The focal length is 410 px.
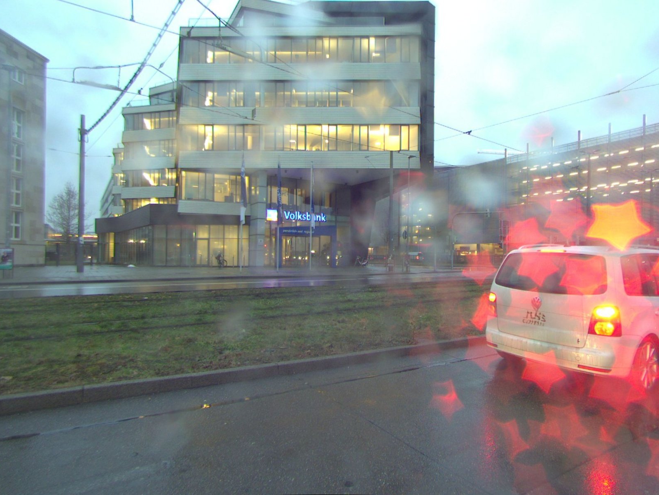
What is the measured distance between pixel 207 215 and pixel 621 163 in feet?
243

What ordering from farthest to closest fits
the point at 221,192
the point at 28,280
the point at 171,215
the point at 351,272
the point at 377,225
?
1. the point at 377,225
2. the point at 221,192
3. the point at 171,215
4. the point at 351,272
5. the point at 28,280

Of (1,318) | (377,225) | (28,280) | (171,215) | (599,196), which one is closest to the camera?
(1,318)

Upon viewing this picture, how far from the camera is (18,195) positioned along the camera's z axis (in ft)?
96.7

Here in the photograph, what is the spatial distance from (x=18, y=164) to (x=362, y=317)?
32.4 m

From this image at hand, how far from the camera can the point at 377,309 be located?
9342 mm

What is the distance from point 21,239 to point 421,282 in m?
28.8

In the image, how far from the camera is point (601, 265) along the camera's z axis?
4.41 m

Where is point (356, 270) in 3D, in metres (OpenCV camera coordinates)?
(1.68, 1.43, 25.93)

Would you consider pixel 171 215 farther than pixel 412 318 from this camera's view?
Yes

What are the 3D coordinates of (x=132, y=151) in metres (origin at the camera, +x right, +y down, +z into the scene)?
(-28.53, -13.29, 58.62)

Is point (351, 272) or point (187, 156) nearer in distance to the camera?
point (351, 272)

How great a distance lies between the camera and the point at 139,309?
898 cm

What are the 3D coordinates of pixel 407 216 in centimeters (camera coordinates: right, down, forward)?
(610, -237, 3204)

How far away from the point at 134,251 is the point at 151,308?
37.8m

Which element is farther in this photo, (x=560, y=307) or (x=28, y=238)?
(x=28, y=238)

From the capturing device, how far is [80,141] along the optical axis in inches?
938

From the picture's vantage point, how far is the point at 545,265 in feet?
15.7

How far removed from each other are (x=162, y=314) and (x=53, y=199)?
3100 inches

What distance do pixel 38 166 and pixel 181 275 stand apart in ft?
67.8

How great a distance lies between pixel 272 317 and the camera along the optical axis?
818cm

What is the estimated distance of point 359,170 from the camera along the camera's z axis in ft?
121

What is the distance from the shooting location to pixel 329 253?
3927 cm
